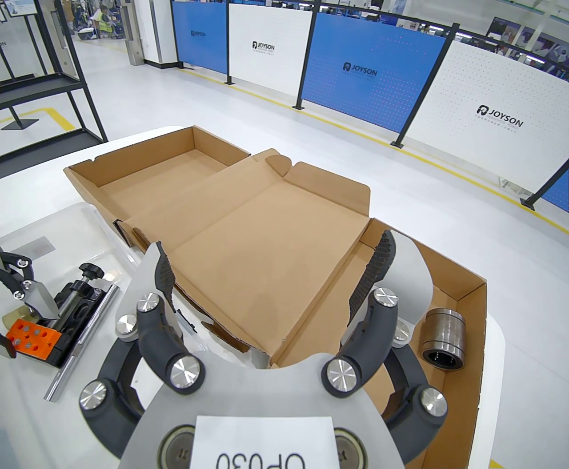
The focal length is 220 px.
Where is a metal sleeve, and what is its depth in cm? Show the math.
Location: (442, 337)
Opposite edges: (442, 369), (443, 307)
Span in the image = √((443 − 442)² + (369 − 307)²) = 62 px
Physical span ≈ 8.3 cm
Depth = focal length × physical span ÷ span in the image = 220 × 8.3 ÷ 62 = 29.5 cm
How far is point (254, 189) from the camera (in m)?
0.442
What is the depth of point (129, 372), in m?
0.077
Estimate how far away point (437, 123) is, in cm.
207.2
